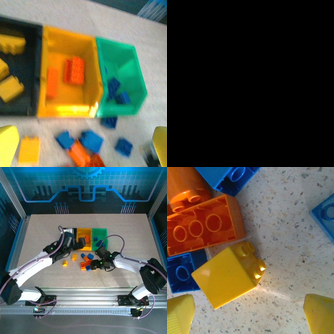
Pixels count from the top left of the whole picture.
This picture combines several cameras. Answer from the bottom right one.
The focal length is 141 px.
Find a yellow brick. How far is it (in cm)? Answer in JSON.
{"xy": [228, 276], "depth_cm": 9.3}
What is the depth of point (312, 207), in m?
0.098
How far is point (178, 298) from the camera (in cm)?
8.2
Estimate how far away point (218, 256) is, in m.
0.092
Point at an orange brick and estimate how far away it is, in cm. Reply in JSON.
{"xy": [197, 230], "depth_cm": 10.8}
